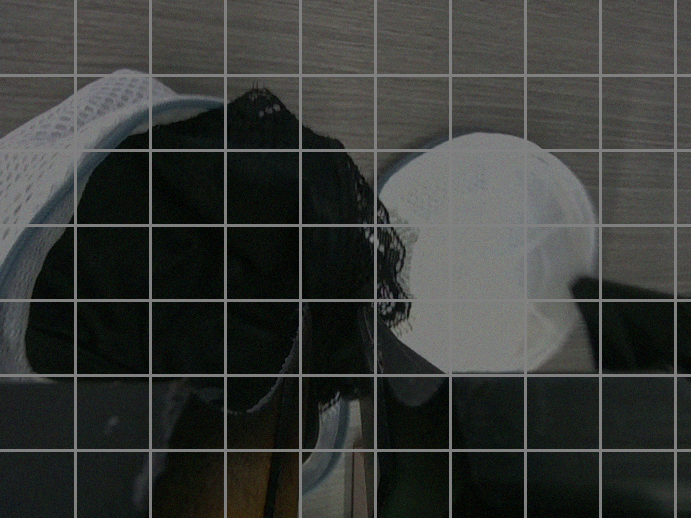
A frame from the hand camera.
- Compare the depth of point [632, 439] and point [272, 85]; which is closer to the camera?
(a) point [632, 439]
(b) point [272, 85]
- a
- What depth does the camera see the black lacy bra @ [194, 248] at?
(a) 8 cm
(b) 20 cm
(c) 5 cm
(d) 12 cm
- b
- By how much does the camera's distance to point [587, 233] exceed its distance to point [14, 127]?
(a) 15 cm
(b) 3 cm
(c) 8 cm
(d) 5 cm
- c
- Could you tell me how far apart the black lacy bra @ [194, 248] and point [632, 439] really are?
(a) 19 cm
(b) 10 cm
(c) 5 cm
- a
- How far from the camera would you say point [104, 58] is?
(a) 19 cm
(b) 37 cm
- a
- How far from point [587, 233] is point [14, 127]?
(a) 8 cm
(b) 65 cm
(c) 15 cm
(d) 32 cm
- d
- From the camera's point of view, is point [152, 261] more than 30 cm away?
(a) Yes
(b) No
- b
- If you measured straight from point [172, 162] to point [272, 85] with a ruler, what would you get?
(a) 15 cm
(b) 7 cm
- b
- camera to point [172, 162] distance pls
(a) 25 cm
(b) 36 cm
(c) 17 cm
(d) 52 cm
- c
